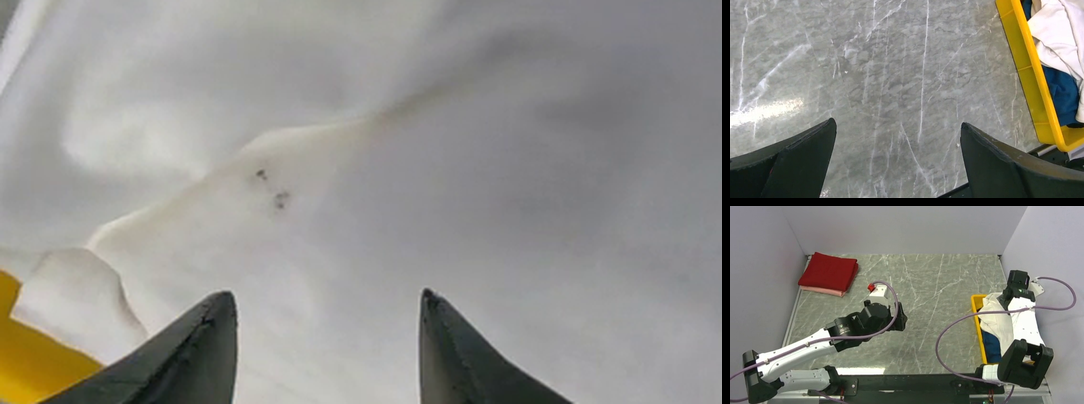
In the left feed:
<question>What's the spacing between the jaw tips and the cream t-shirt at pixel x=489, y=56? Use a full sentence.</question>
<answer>Measured at the fingertips, my distance to the cream t-shirt at pixel x=489, y=56 is 7.7 cm.</answer>
